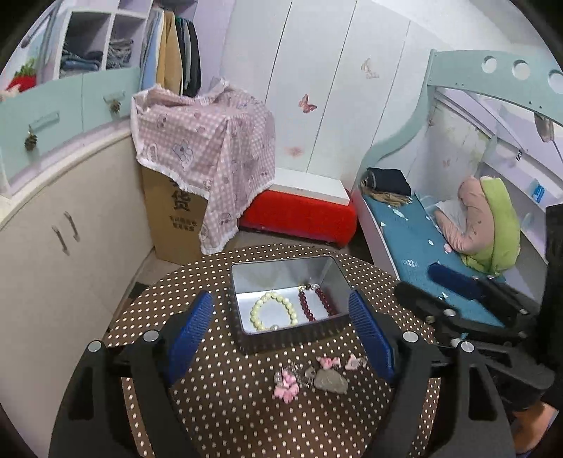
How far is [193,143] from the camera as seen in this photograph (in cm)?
71.6

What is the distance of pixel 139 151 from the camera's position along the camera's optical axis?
71.1cm

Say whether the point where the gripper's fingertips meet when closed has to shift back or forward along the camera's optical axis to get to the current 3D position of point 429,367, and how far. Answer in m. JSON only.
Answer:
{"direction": "back", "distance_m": 0.077}

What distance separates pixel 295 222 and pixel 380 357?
136.7cm

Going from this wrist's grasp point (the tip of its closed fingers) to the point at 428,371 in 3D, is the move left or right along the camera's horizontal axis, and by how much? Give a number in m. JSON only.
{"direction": "right", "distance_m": 0.051}

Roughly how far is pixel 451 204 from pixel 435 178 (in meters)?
0.39

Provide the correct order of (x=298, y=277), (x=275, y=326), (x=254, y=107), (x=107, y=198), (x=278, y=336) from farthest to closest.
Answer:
1. (x=254, y=107)
2. (x=107, y=198)
3. (x=298, y=277)
4. (x=275, y=326)
5. (x=278, y=336)

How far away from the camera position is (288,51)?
103.0cm

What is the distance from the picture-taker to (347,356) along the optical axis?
9.96 inches

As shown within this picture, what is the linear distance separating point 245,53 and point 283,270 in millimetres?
1461

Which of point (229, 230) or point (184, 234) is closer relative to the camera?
point (229, 230)

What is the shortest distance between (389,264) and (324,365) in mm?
855

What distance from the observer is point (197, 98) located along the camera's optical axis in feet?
3.38

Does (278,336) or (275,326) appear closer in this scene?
(278,336)

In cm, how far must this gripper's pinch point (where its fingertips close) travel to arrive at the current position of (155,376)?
9.0

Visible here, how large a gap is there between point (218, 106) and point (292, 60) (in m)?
0.63

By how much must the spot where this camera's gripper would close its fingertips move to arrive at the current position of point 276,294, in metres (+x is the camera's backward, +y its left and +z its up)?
(-0.177, 0.009, -0.049)

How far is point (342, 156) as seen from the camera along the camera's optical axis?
4.856ft

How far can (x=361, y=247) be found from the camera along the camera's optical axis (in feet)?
5.26

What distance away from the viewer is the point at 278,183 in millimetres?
1325

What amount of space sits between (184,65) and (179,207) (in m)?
0.84

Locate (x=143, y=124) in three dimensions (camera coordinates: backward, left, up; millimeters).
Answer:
(-681, 578, 462)

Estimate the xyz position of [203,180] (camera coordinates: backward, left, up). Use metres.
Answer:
(-0.767, 0.298, 0.212)

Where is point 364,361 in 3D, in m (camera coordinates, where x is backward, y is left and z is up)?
(-0.247, -0.112, -0.170)

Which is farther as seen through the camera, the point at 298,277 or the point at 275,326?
the point at 298,277

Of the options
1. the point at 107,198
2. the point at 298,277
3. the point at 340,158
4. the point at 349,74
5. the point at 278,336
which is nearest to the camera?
the point at 278,336

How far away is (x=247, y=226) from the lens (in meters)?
1.49
